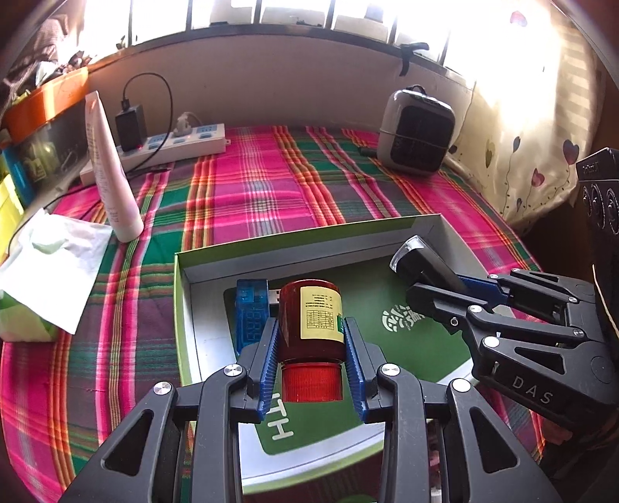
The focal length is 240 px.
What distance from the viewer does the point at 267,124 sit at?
0.436 meters

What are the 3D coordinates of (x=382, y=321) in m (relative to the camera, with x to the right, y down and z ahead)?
(0.055, 0.044, 0.169)

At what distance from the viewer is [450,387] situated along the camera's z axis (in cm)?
6.3

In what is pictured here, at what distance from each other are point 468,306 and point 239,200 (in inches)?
8.75

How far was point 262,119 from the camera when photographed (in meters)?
0.425

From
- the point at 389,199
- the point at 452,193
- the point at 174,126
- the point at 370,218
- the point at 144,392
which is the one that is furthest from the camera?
the point at 174,126

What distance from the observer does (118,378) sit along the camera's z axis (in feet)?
0.363

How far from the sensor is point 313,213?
24.2 cm

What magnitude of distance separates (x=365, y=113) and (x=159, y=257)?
0.491 metres

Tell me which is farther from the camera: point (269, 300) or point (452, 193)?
point (452, 193)

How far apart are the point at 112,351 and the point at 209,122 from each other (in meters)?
0.458

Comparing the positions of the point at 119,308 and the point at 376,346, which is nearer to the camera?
the point at 376,346

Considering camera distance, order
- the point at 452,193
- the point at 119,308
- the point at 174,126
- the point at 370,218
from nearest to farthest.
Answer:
the point at 119,308
the point at 370,218
the point at 452,193
the point at 174,126

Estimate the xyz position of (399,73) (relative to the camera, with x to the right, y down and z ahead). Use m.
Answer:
(0.197, -0.413, 0.370)

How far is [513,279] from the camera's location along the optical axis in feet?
0.377

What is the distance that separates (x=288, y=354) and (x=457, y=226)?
11.34 inches

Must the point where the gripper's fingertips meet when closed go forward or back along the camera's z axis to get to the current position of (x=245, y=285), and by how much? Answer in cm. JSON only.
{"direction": "forward", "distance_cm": 2.5}

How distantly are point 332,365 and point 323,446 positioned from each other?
6.4cm

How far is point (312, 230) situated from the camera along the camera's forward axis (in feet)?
0.565

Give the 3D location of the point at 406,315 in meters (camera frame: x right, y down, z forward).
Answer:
(0.077, 0.042, 0.175)

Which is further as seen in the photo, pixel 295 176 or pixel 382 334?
pixel 295 176

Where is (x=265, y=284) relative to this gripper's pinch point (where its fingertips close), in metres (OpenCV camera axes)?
(-0.029, -0.020, 0.028)

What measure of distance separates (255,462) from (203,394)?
0.077 m

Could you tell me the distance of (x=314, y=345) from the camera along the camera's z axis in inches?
3.72

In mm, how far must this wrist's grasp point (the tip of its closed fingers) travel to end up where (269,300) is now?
39

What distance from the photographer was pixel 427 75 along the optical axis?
1.210ft

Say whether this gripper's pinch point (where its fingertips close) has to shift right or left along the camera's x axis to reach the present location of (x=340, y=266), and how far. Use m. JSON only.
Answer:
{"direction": "right", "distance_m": 0.027}
